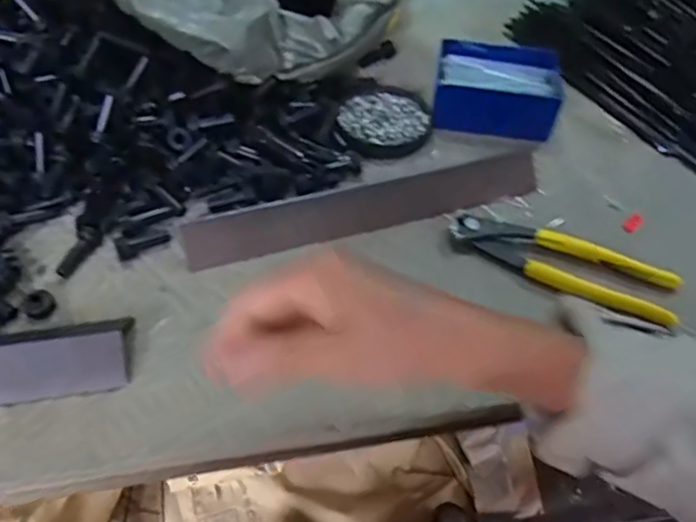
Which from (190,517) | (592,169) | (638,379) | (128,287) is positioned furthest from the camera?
(190,517)

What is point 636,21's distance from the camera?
58.3 cm

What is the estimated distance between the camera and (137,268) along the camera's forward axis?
1.340 feet

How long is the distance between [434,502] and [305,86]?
0.79 m

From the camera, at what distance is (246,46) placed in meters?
0.47

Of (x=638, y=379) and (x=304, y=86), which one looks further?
(x=304, y=86)

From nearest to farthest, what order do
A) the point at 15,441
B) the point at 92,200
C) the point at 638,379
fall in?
1. the point at 638,379
2. the point at 15,441
3. the point at 92,200

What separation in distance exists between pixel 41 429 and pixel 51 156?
204 millimetres

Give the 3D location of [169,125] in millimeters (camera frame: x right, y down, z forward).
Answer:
(-146, -111, 467)

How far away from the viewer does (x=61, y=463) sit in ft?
1.05

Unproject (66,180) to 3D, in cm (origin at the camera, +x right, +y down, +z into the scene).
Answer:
(-21.2, -6.0, 43.0)

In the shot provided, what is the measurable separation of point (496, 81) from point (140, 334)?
0.38 metres

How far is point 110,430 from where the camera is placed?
0.33 meters

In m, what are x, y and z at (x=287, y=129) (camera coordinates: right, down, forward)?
(-0.052, -0.113, 0.487)

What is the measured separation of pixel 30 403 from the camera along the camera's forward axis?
34.0 centimetres

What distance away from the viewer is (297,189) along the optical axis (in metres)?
0.46

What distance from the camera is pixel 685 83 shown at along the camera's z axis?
537 millimetres

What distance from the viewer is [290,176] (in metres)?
0.45

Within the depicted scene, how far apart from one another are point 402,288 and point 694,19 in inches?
19.75

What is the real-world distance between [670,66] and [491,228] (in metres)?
0.28

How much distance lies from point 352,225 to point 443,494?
738mm

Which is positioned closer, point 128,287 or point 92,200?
point 128,287

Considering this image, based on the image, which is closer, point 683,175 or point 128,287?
point 128,287
